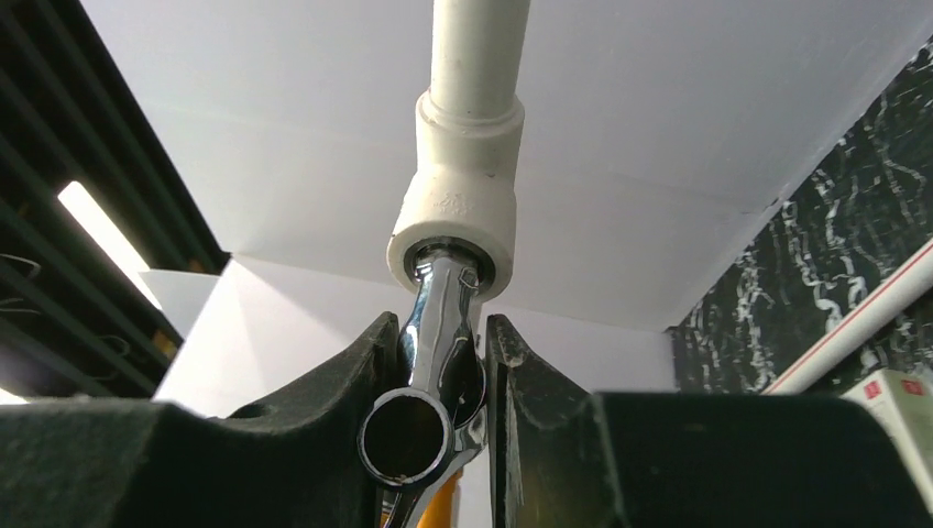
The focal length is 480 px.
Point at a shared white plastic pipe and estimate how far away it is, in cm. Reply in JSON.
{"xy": [458, 206], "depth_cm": 13.2}
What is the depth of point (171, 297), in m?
1.167
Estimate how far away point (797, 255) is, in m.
0.583
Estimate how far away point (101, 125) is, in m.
2.114
